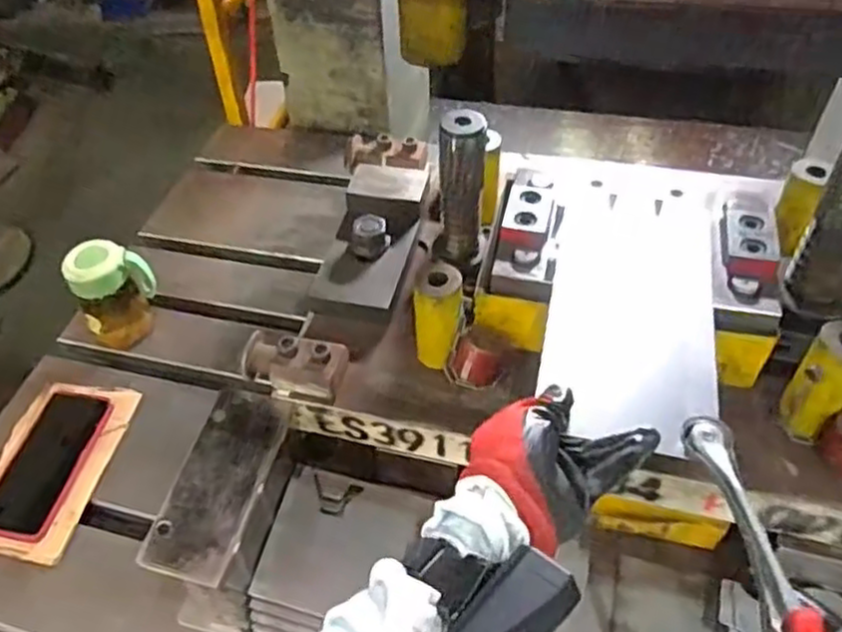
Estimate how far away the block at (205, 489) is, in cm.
56.1
